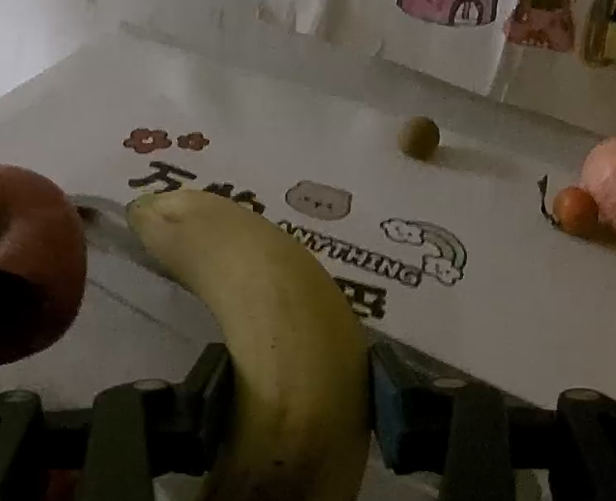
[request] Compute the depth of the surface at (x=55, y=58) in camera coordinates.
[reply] Approx. 606 millimetres
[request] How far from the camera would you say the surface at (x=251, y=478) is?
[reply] Approx. 118 millimetres
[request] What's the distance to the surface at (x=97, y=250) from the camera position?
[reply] Approx. 312 millimetres
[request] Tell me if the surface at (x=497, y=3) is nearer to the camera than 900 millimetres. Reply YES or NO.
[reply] YES
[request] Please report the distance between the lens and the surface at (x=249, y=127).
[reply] Approx. 421 millimetres
